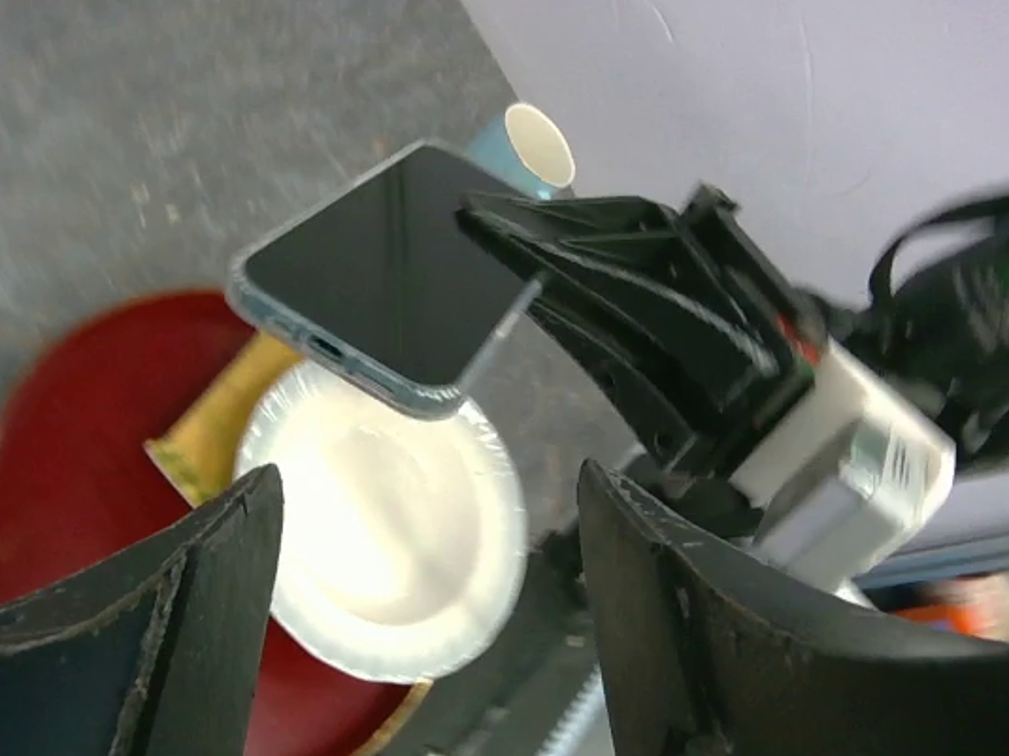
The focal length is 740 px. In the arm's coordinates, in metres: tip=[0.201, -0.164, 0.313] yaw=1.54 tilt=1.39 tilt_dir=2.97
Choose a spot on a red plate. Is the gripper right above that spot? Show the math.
Red plate: at (70, 489)
Where the gripper would land: (51, 642)
Gap right in the image ~ -0.007 m (as if seen from straight overhead; perspective puts the point's pixel right of the landing spot)
Gap up in the image ~ 0.077 m
Image right, in the arm's axes = (cos(yaw), sin(yaw)) = (cos(1.54), sin(1.54)) = (0.031, 1.000)
Image up, in the arm's axes = (-sin(yaw), cos(yaw)) = (-1.000, 0.031)
Move = gap right * image right + gap up * image up = -0.007 * (0.031, 1.000) + 0.077 * (-1.000, 0.031) = (-0.077, -0.005) m
Target = tip + move = (0.201, -0.164) + (-0.077, -0.005) = (0.124, -0.169) m
Distance to move = sqrt((-0.077)**2 + (-0.005)**2) = 0.077 m
Lined up (within 0.02 m)? 0.077 >= 0.02, so no
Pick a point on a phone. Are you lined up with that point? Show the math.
Phone: at (372, 281)
Where the gripper would land: (51, 642)
Gap right in the image ~ 0.011 m
Gap up in the image ~ 0.075 m
Image right, in the arm's axes = (cos(yaw), sin(yaw)) = (cos(1.54), sin(1.54)) = (0.031, 1.000)
Image up, in the arm's axes = (-sin(yaw), cos(yaw)) = (-1.000, 0.031)
Move = gap right * image right + gap up * image up = 0.011 * (0.031, 1.000) + 0.075 * (-1.000, 0.031) = (-0.075, 0.013) m
Target = tip + move = (0.201, -0.164) + (-0.075, 0.013) = (0.126, -0.151) m
Distance to move = sqrt((-0.075)**2 + 0.013**2) = 0.076 m
Lined up (within 0.02 m)? 0.076 >= 0.02, so no
